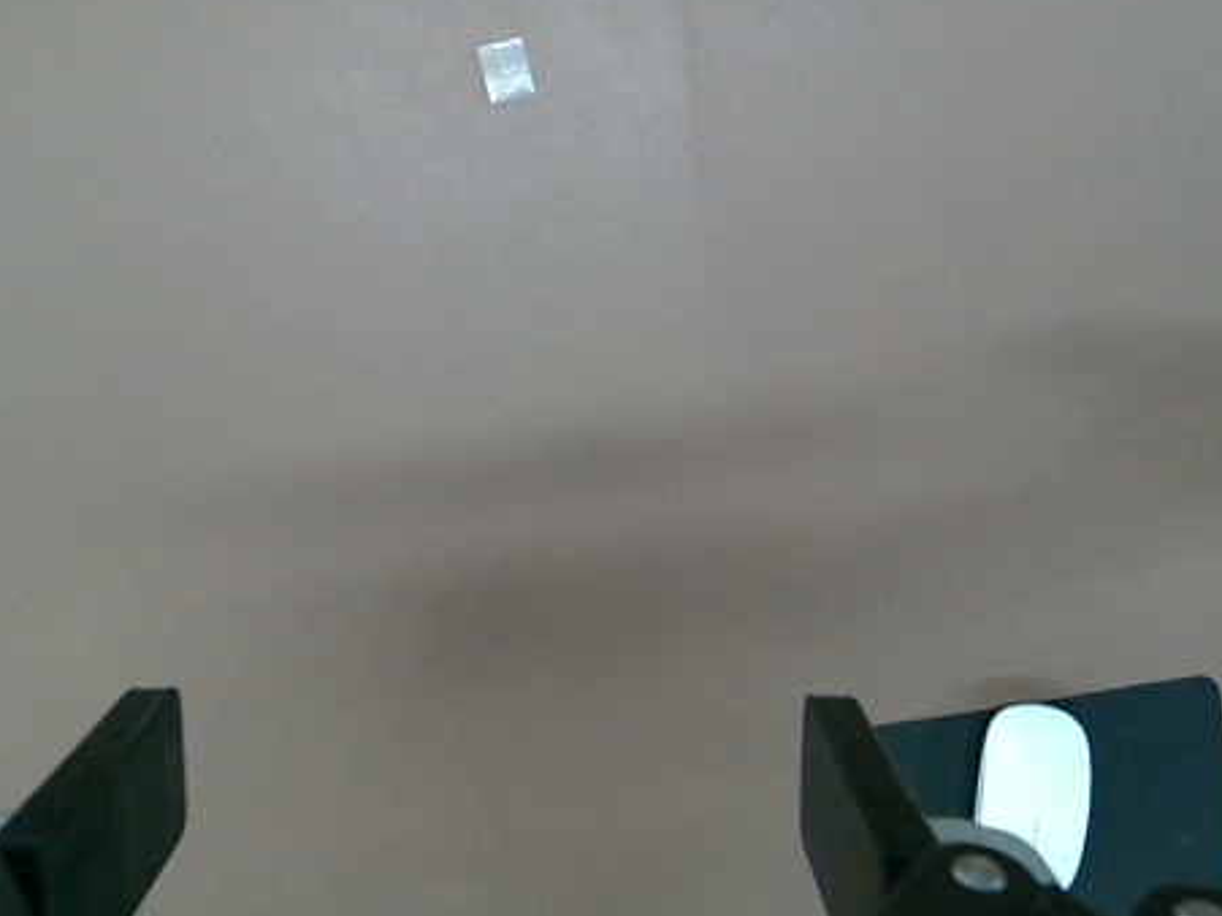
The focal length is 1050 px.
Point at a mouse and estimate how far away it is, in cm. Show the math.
Location: (1033, 781)
Opposite edges: (976, 786), (1089, 799)
Span in the image = sqrt((1089 - 976)^2 + (799 - 786)^2) = 114 px
True span: about 6.0 cm
Depth = focal length * true span / span in the image = 1050 * 6.0 / 114 = 55.3 cm
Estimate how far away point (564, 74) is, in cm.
54.5
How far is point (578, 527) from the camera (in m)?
0.567
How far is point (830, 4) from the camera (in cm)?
54.2
